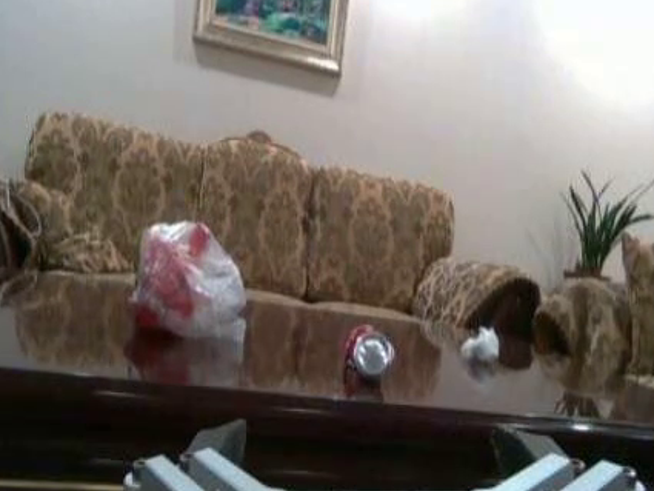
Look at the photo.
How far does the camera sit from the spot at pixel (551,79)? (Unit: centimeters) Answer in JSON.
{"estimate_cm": 308.6}
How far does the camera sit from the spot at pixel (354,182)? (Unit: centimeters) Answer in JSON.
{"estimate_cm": 254.2}
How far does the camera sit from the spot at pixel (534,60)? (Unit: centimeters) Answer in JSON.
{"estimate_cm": 306.2}
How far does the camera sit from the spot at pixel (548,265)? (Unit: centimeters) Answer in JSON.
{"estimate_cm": 309.9}
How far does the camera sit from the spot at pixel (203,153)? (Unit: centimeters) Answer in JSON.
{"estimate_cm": 244.7}
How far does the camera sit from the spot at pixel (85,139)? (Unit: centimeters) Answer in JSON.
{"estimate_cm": 228.8}
